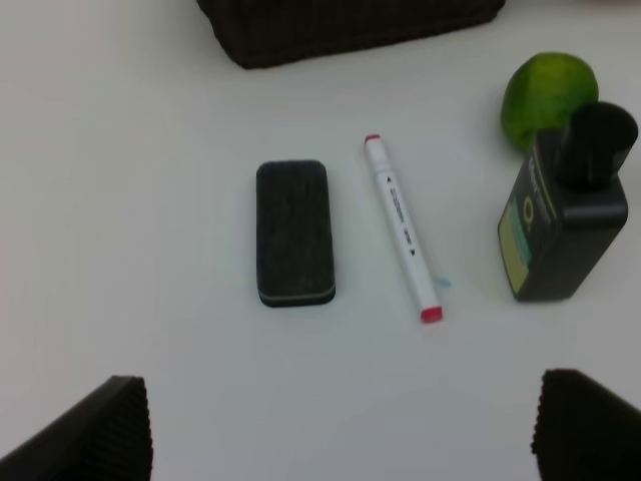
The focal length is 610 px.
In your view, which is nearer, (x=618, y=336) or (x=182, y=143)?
(x=618, y=336)

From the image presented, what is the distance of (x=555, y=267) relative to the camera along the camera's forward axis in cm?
36.2

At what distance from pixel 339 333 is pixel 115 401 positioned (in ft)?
1.016

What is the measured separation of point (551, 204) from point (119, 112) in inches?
14.51

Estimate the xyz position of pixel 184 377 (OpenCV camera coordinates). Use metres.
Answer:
(-0.086, 0.089, 0.391)

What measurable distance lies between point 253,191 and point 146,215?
0.273 ft

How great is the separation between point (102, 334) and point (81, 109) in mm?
224

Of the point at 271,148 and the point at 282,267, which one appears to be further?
the point at 271,148

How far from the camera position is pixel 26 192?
19.03 inches

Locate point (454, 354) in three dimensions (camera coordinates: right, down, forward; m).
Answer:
(0.087, 0.076, 0.395)

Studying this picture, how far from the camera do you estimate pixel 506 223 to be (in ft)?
1.352

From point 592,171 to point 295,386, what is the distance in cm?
21.2

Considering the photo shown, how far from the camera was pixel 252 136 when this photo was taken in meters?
0.510

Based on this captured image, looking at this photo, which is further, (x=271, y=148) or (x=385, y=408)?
(x=271, y=148)

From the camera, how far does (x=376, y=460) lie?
35.8cm

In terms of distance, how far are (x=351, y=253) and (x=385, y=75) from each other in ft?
0.626

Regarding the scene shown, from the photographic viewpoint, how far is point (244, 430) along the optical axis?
0.370 metres

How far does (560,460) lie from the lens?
0.106m

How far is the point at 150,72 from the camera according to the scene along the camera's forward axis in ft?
1.834

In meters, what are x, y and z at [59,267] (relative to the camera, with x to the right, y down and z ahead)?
(-0.187, 0.021, 0.442)

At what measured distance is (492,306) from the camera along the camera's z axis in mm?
414
